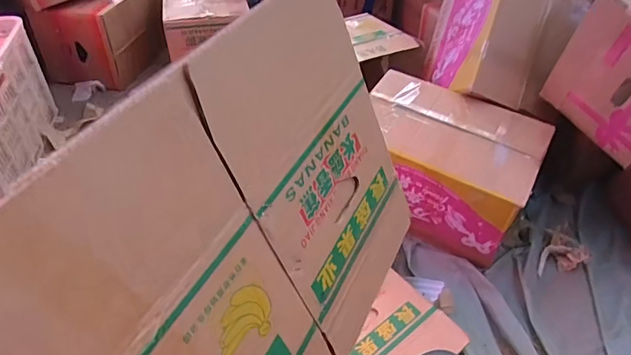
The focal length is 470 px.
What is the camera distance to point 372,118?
641 mm

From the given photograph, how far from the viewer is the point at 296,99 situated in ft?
1.698

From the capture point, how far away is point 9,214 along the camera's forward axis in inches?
11.27

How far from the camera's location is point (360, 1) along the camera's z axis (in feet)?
6.438

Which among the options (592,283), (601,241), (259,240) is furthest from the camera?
(601,241)

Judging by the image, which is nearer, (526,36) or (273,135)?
(273,135)

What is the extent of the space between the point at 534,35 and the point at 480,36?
16.1 cm

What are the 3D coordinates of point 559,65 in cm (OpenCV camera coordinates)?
(59.0, -27.2, 114.4)

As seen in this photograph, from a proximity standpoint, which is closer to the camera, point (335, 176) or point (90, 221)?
point (90, 221)

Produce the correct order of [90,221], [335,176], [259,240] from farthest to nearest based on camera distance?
[335,176], [259,240], [90,221]

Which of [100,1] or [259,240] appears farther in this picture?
[100,1]

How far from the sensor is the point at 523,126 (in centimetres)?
113.5

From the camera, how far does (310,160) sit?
529 mm

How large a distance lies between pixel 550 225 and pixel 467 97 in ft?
1.516

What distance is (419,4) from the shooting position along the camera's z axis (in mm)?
1923

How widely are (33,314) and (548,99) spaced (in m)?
1.222

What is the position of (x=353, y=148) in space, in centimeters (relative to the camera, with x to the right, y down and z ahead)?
(4.8, -3.7, 60.3)

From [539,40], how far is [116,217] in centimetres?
120.1

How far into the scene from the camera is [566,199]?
1362mm

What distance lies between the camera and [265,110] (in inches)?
18.67

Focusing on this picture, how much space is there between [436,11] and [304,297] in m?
1.273

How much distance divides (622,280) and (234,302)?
3.841 ft

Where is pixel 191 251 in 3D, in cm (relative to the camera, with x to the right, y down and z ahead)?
(-10.4, 6.2, 39.7)
